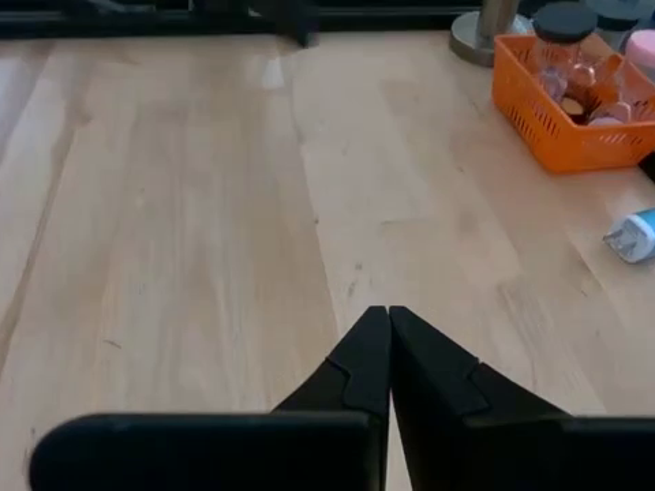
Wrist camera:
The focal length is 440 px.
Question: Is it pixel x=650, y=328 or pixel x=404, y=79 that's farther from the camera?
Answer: pixel x=404, y=79

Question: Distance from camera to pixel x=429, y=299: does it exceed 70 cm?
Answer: no

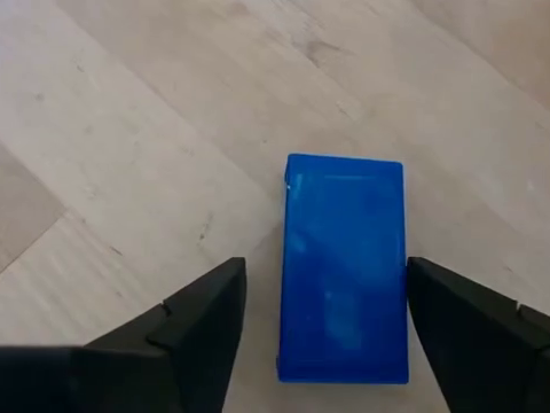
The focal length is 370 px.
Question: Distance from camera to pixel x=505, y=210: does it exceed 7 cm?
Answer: yes

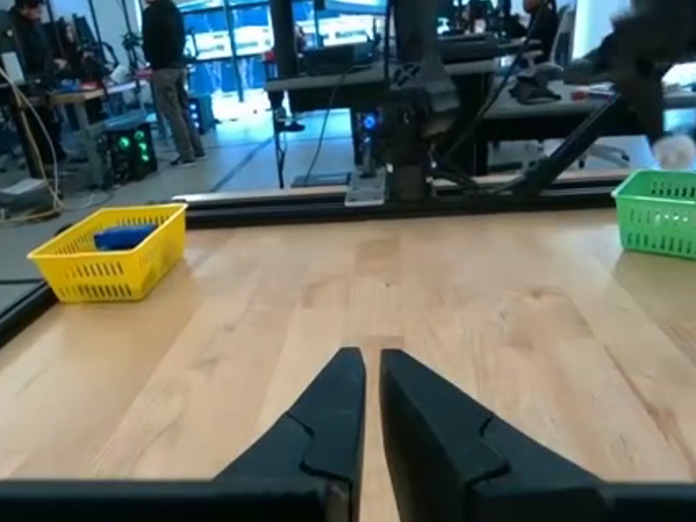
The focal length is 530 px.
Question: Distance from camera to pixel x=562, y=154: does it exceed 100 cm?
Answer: no

